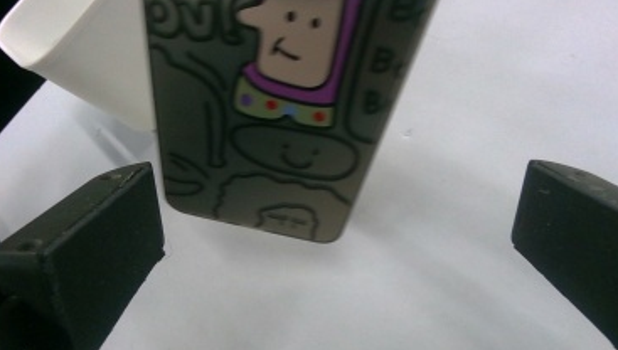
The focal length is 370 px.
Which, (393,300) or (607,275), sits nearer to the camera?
(607,275)

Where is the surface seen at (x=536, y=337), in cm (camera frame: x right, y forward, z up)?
(9.0, 14.2, -6.5)

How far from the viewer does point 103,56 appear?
9.17 inches

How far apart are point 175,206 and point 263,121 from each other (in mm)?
63

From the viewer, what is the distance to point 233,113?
0.123m

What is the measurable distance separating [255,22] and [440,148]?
0.416ft

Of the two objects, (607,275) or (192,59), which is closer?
(607,275)

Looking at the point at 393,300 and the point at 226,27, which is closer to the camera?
the point at 226,27

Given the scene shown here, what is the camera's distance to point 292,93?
11.6 centimetres

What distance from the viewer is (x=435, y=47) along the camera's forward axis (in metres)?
0.221

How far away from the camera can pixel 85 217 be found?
0.064 meters

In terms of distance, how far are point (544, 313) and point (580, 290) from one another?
0.290ft

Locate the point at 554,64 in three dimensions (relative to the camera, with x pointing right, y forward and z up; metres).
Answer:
(0.126, 0.187, 0.057)

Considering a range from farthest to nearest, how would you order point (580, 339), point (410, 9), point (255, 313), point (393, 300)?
point (255, 313) → point (393, 300) → point (580, 339) → point (410, 9)

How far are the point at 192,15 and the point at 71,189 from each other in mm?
274

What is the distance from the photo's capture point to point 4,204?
34.6 centimetres

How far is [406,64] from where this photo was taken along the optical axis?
107 millimetres

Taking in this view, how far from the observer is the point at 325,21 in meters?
0.100

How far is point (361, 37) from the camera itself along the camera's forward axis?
0.102 meters

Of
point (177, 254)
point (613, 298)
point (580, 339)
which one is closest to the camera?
point (613, 298)

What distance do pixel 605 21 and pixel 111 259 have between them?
0.791 ft

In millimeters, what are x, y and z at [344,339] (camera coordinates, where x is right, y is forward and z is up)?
(17, 172, -78)

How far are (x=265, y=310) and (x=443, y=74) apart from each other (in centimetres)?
16.6
